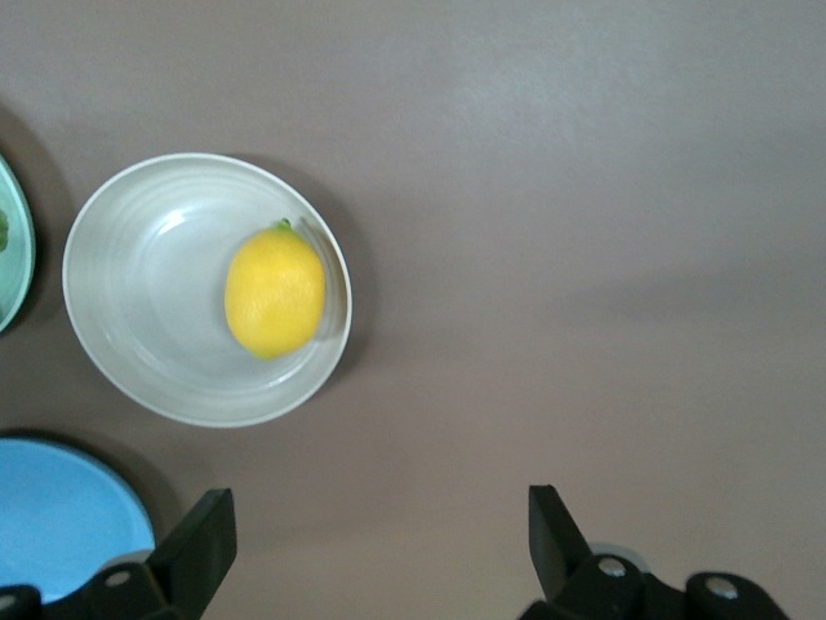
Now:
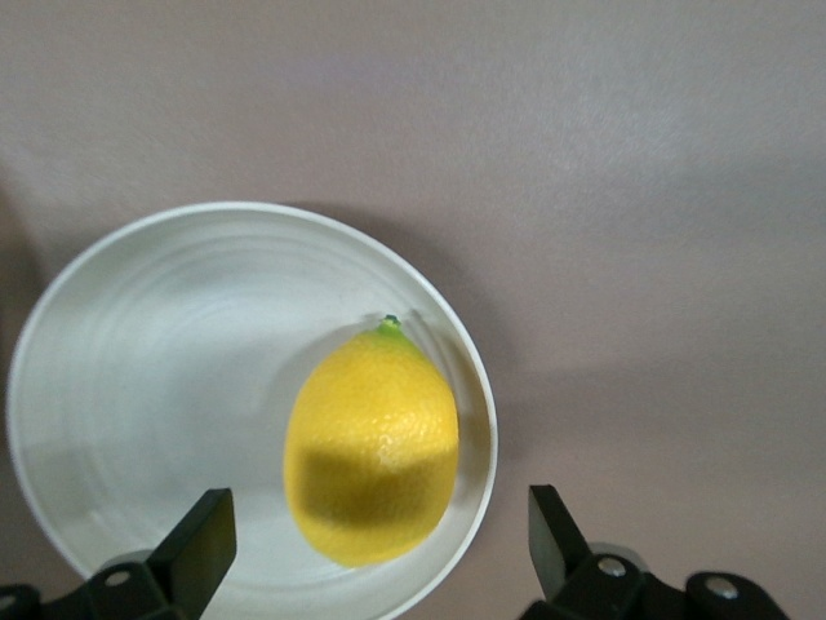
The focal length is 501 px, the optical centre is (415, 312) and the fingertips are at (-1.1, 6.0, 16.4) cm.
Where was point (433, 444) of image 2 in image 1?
[303, 284]
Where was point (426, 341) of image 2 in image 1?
[311, 237]
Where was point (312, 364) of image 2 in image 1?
[240, 248]
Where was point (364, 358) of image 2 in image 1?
[265, 239]
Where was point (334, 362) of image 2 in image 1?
[249, 243]
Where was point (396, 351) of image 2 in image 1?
[284, 236]
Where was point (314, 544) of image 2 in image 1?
[243, 342]
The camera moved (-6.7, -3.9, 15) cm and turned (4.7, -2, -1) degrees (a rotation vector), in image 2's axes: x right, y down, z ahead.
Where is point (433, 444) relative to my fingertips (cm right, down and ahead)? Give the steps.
In image 1: (303, 284)
Lens distortion: small
With the camera's turn undone = (303, 284) rotated by (-4.7, 2, 1) degrees = (322, 323)
Disparity in y = 323 - 444 = -121 px
Pixels from centre = 323 - 312 = 11 px
Depth = (focal length * move down - pixels from centre * move ahead) / disparity = (501 * (-3.9) - 11 * 15) / (-121) = (-1953.9 - 165) / (-121) = -2118.9 / (-121) = 17.5 cm
Right of the camera = (x - centre x) * depth / focal length = (433 - 415) * 17.5 / 501 = 0.6 cm
Down from the camera = (y - centre y) * depth / focal length = (444 - 312) * 17.5 / 501 = 4.6 cm
From the fingertips = (right, down, depth) - fingertips = (0.6, 4.6, 17.5) - (-1.1, 6.0, 16.4) = (1.7, -1.4, 1.1) cm
Between the fingers? maybe
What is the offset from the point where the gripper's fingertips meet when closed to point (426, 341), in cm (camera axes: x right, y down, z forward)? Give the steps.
In image 1: (311, 237)
Lens distortion: small
With the camera's turn undone = (311, 237) rotated by (-4.7, 2, 1) degrees = (331, 277)
Disparity in x = 331 - 426 = -95 px
Pixels from centre = 331 - 415 = -84 px
Depth = (focal length * move right - pixels from centre * move ahead) / disparity = (501 * (-6.7) - (-84) * 15) / (-95) = (-3356.7 - (-1260)) / (-95) = -2096.7 / (-95) = 22.1 cm
Right of the camera = (x - centre x) * depth / focal length = (426 - 415) * 22.1 / 501 = 0.5 cm
Down from the camera = (y - centre y) * depth / focal length = (341 - 312) * 22.1 / 501 = 1.3 cm
From the fingertips = (right, down, depth) - fingertips = (0.5, 1.3, 22.1) - (-1.1, 6.0, 16.4) = (1.6, -4.7, 5.7) cm
Between the fingers? no
